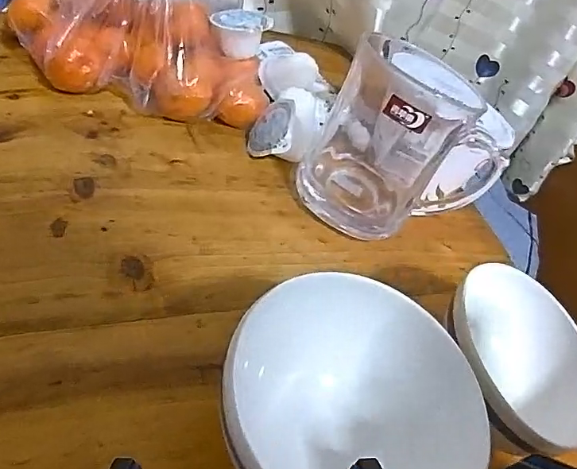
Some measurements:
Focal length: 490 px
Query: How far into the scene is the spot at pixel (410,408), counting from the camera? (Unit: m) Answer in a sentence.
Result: From where the picture was taken, the spot at pixel (410,408) is about 0.180 meters away.
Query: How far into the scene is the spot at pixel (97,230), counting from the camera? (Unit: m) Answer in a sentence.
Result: From where the picture was taken, the spot at pixel (97,230) is about 0.248 meters away.
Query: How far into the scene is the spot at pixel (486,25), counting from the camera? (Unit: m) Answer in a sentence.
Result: From where the picture was taken, the spot at pixel (486,25) is about 0.744 meters away.
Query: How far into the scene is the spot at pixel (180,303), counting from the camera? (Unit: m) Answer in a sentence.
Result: From where the picture was taken, the spot at pixel (180,303) is about 0.236 meters away.
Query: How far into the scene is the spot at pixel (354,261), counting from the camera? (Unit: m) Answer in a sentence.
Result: From where the picture was taken, the spot at pixel (354,261) is about 0.310 meters away.
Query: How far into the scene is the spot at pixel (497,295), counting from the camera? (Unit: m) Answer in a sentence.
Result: From where the picture was taken, the spot at pixel (497,295) is about 0.262 meters away.
